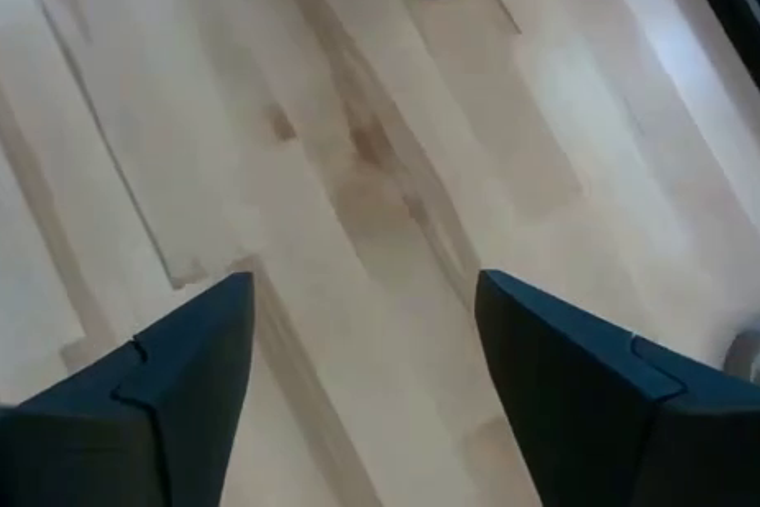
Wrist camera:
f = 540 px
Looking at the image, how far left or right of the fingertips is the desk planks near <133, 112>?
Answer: left 10.7 centimeters
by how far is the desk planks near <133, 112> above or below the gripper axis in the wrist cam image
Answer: up 0.6 centimeters
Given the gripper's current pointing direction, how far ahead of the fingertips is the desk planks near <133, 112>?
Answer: 17.0 centimeters
